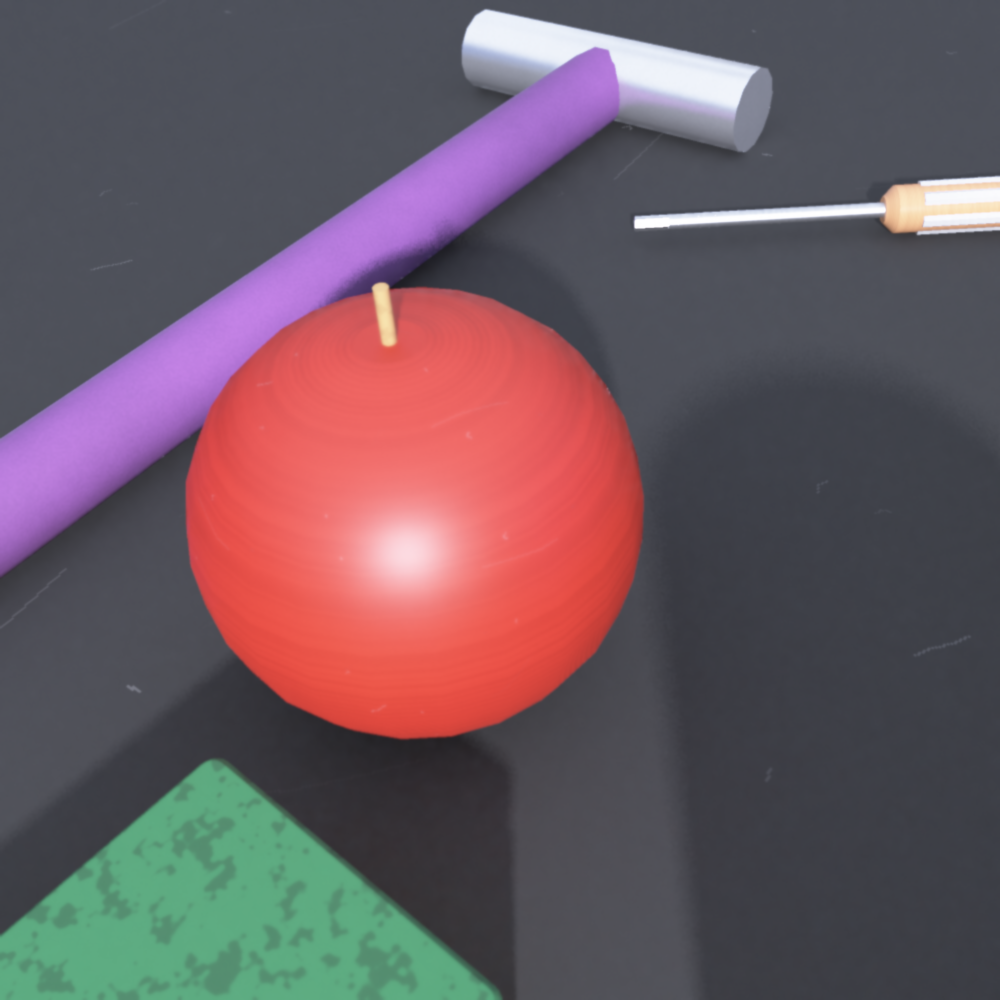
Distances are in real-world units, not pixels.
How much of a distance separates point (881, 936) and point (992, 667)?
2.48 inches

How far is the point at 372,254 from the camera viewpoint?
31.2 cm

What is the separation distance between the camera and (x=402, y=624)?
0.173 m

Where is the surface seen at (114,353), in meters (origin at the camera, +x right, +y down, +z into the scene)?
(-0.108, -0.041, 0.320)

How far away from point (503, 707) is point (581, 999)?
47 mm

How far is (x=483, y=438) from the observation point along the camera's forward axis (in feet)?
0.571

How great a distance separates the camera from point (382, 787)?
21.2 centimetres

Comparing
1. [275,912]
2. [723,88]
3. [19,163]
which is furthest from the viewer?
[19,163]

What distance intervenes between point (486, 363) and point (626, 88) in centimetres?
23.5

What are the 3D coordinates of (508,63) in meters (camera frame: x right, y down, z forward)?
(0.003, -0.155, 0.404)

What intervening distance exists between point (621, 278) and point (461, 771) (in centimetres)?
16.9

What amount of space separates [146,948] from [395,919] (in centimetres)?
3.4

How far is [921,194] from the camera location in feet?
1.070

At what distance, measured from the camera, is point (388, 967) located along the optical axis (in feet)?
0.499

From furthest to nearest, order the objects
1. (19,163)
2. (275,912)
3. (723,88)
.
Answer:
(19,163)
(723,88)
(275,912)

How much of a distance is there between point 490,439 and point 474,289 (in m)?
0.165

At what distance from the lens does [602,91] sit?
37.6 centimetres

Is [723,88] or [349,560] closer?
[349,560]

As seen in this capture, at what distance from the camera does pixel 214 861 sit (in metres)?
0.165

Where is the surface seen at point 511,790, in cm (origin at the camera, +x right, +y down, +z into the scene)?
(0.2, 5.3, 21.0)

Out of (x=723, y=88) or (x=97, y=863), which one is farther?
(x=723, y=88)

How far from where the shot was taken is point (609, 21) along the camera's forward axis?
0.467 meters

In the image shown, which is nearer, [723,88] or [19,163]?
[723,88]
